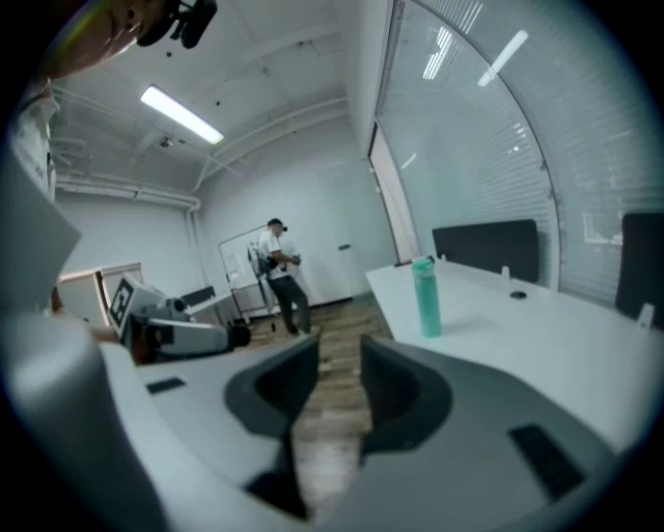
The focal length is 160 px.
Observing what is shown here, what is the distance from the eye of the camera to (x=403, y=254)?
9.120 feet

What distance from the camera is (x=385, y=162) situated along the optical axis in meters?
1.966

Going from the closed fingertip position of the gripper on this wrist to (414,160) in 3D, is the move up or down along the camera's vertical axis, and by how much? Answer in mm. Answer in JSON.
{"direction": "up", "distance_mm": 881}

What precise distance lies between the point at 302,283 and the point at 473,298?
275.0cm

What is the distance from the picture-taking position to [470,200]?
656 millimetres

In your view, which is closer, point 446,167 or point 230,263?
point 446,167

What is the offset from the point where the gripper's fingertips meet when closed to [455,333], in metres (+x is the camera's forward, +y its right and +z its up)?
(0.264, 0.365, -0.160)

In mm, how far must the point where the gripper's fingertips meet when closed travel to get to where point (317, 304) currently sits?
3000

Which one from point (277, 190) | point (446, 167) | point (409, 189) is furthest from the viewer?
point (277, 190)

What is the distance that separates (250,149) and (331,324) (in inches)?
139.22

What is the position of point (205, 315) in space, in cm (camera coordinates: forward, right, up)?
(261.0, -268.5, -112.6)

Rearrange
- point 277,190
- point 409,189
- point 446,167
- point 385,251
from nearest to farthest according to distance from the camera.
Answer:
point 446,167
point 409,189
point 385,251
point 277,190

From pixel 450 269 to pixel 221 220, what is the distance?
3.999 meters

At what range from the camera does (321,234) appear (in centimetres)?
281.2

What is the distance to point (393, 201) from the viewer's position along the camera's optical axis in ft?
8.640

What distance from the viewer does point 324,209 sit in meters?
2.753

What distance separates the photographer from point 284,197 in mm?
2793

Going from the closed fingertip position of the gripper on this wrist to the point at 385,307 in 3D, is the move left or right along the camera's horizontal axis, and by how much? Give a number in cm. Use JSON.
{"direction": "right", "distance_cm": 24.4}

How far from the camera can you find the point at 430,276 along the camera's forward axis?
0.378m

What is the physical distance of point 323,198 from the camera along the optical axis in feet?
8.964

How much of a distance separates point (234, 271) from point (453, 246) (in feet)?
10.420

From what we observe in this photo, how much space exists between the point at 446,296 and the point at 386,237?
6.617 ft

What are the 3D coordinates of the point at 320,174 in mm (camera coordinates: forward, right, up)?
(2486, -258, 1506)

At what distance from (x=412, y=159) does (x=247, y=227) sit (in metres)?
3.060

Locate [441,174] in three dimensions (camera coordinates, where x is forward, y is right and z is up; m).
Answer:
(0.823, 0.692, 0.567)

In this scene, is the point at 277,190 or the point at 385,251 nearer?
the point at 385,251
